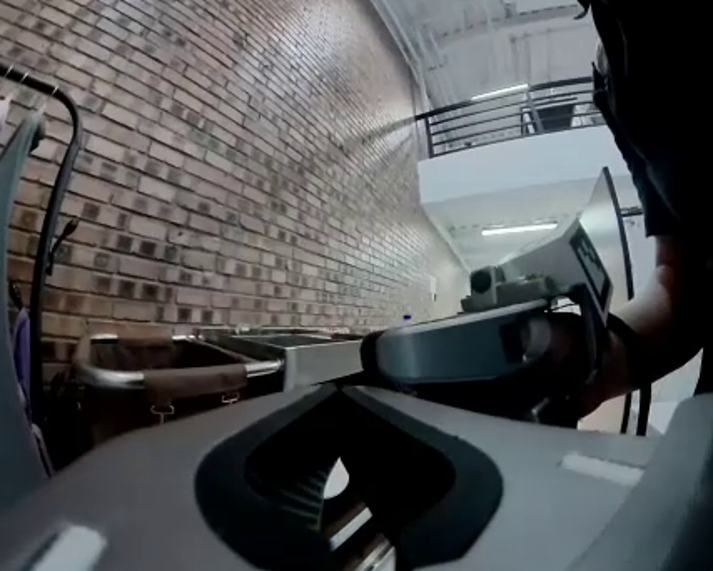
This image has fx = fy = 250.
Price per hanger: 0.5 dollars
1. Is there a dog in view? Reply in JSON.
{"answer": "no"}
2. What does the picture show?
A gripper's-eye view of a room with a tall brick wall, a laundry-style cart, a railed balcony and a person's arm on the right.
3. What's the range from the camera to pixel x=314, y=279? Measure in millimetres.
Looks like 1227 mm.
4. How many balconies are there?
There is one balcony.
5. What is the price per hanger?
The price per hanger is 0.5 dollars.
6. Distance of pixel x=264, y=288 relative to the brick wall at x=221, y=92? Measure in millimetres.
That's roughly 811 mm.
